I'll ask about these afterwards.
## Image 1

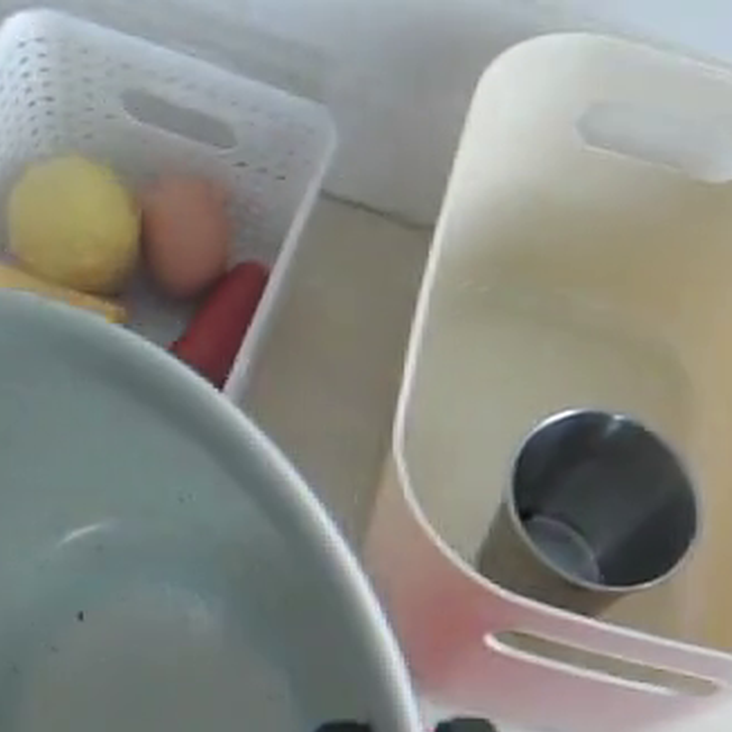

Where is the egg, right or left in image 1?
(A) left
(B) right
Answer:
(A)
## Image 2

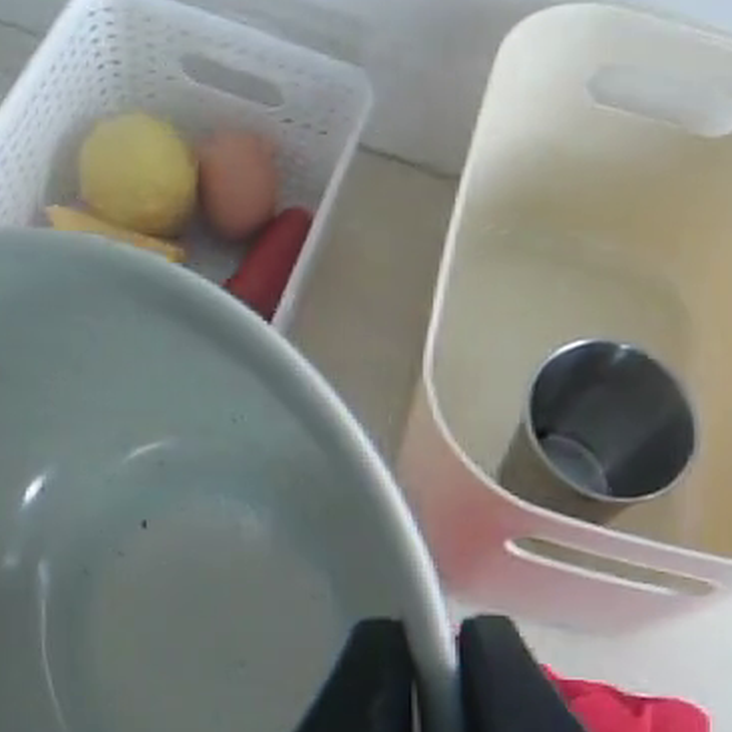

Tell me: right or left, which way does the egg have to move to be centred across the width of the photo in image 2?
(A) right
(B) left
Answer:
(A)
